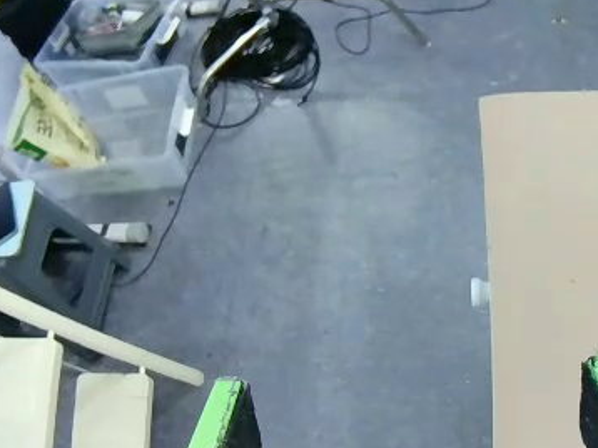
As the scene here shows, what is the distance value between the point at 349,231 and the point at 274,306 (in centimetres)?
28.0

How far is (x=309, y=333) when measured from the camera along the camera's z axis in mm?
1494

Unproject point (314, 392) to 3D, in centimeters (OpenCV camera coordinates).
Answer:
(3.2, 40.2, 141.7)

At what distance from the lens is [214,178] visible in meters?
1.80

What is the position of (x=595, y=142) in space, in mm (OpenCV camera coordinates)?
(299, -83, 559)

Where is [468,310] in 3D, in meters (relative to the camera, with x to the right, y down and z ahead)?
(0.406, 0.210, 1.413)

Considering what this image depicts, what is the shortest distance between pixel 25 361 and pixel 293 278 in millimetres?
711

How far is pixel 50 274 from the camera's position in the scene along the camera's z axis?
5.811ft

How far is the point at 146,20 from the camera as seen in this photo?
6.633ft

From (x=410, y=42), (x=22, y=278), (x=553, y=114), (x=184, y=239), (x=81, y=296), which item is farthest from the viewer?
(x=410, y=42)

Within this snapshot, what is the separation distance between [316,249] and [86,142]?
2.755 ft

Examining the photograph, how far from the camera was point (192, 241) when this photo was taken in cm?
171.4

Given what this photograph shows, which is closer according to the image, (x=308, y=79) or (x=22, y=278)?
(x=22, y=278)

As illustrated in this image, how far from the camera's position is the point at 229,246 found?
5.489ft

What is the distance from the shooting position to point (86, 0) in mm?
2183

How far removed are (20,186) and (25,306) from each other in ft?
1.17

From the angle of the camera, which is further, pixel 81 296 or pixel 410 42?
pixel 410 42

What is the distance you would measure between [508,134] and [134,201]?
4.744ft

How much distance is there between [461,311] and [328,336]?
333mm

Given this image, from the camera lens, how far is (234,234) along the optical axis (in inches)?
66.31

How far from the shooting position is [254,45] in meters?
1.94

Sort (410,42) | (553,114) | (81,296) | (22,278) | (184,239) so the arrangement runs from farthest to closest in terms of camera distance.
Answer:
1. (410,42)
2. (184,239)
3. (81,296)
4. (22,278)
5. (553,114)

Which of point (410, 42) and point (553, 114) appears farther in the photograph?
point (410, 42)
